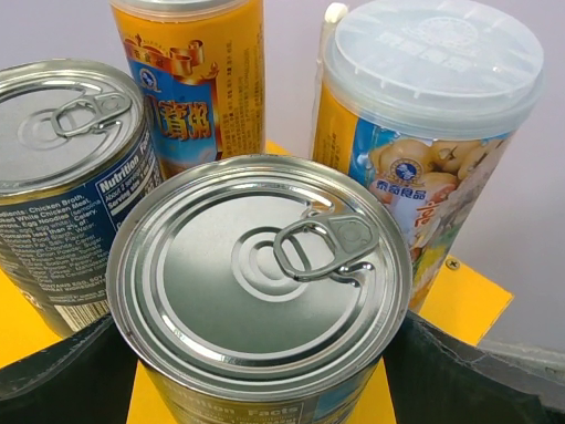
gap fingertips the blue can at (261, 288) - 1.4 in
